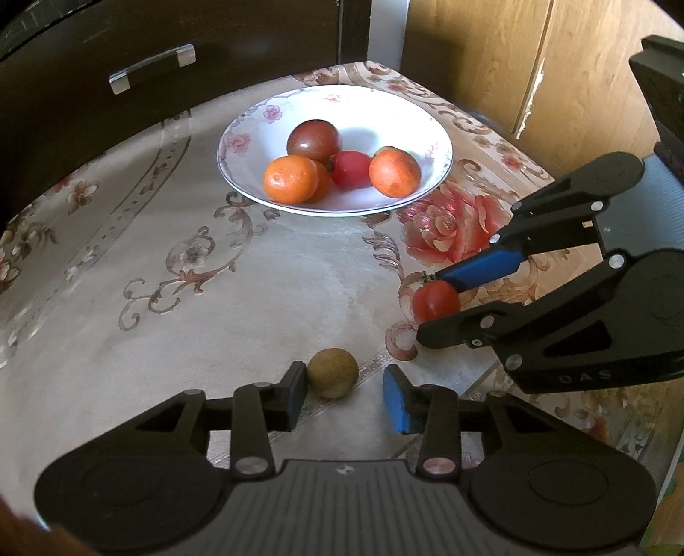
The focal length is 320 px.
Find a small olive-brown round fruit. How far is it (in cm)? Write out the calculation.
Location: (333, 367)
Edges: (333, 347), (333, 398)
Size in pixels = 398 − 347 = 51 px
Real size ≈ 2.5 cm
Depth = focal length × real size / size in pixels = 320 × 2.5 / 51 = 15.7 cm
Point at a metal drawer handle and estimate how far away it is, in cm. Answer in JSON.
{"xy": [162, 62], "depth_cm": 20.9}
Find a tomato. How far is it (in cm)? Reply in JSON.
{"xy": [435, 300], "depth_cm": 16.7}
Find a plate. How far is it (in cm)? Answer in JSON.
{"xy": [371, 118], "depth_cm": 26.9}
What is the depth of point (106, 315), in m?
0.17
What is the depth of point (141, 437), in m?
0.06
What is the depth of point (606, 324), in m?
0.08
